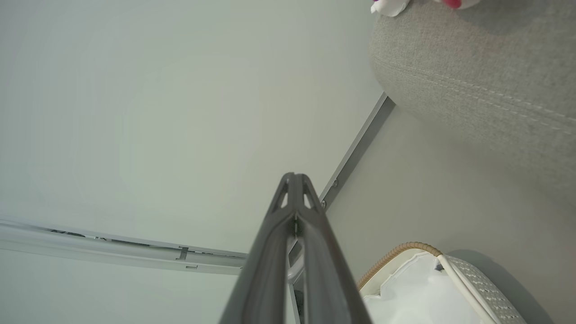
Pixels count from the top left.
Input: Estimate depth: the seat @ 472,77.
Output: 16.8 cm or so.
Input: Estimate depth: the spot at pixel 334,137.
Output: 69.5 cm or so.
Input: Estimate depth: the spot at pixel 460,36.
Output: 17.4 cm or so.
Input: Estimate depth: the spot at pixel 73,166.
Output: 58.7 cm or so.
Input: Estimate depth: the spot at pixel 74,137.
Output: 54.9 cm or so.
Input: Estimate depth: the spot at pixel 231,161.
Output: 67.7 cm or so.
